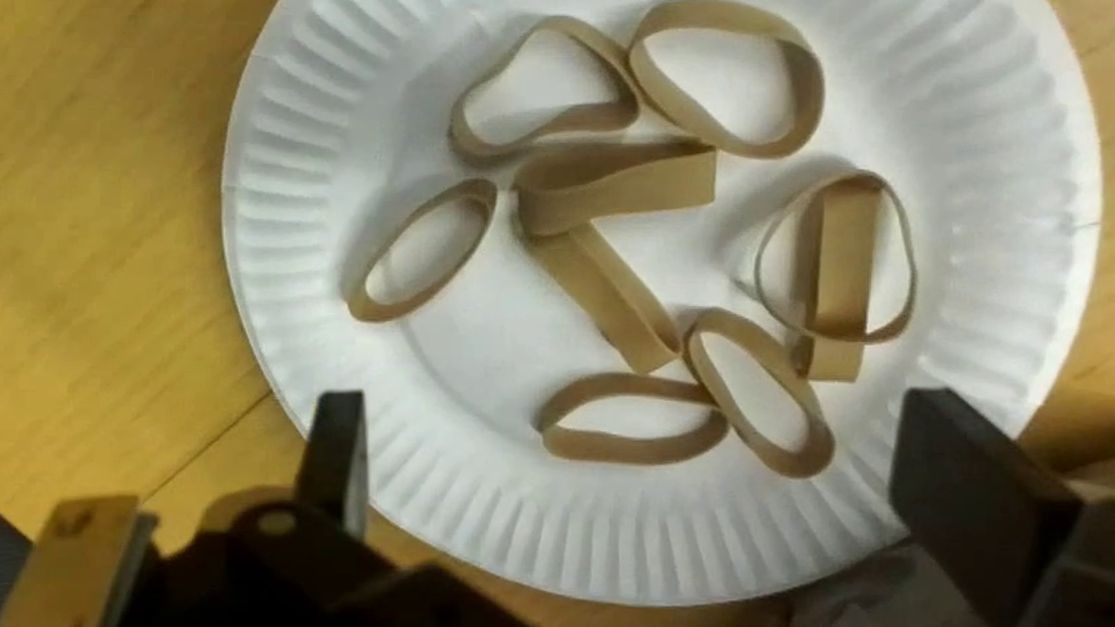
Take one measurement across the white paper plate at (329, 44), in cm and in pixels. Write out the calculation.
True size ≈ 22.9 cm
Edge pixels: (223, 226), (1099, 226)
Size in pixels = 1099 - 223 = 876 px
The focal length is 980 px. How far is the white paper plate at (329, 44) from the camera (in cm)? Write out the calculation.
Depth = focal length · true size / size in pixels = 980 · 22.9 / 876 = 25.6 cm
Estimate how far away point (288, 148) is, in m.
0.275
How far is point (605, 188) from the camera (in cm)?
25.7
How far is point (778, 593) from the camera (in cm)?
30.4
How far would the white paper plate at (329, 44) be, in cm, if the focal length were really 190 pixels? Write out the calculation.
Depth = focal length · true size / size in pixels = 190 · 22.9 / 876 = 5.0 cm
